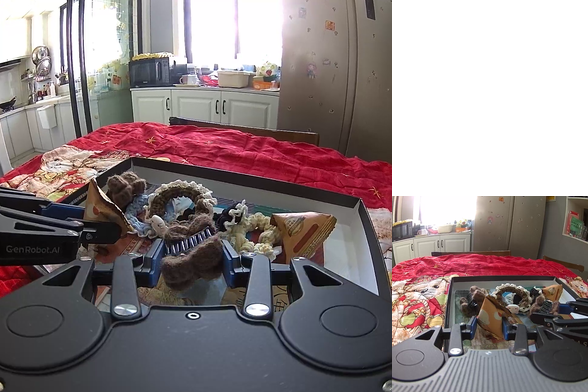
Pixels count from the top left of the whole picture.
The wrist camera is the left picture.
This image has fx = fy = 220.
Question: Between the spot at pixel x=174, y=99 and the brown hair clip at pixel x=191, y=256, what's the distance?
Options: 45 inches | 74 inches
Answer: 74 inches

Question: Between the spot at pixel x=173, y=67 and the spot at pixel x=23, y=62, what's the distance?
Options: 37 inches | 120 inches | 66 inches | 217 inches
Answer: 120 inches

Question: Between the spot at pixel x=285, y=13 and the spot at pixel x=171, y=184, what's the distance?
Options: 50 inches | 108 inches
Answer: 50 inches

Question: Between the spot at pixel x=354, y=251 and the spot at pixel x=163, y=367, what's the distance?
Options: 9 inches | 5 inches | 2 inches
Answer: 9 inches

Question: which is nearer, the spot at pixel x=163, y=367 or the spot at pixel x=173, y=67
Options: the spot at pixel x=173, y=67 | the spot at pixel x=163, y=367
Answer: the spot at pixel x=163, y=367

